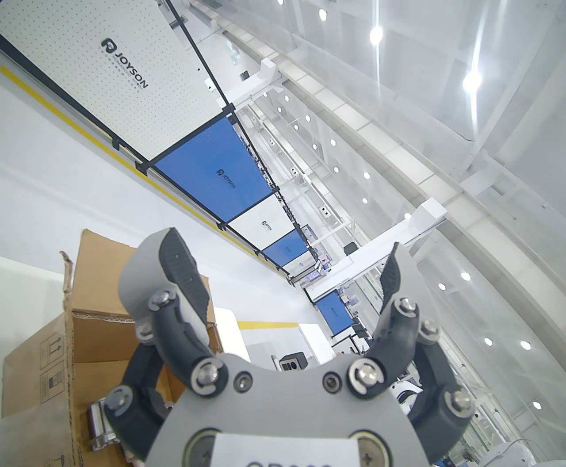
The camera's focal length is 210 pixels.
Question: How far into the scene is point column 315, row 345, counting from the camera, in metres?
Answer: 1.763 m

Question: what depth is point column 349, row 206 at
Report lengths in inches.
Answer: 315.6 in

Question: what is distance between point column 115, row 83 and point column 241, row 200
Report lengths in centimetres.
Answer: 187.6 cm

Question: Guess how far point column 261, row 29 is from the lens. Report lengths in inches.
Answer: 281.4 in

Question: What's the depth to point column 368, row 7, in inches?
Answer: 162.6 in

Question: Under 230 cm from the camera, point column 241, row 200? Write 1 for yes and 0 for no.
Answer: 0

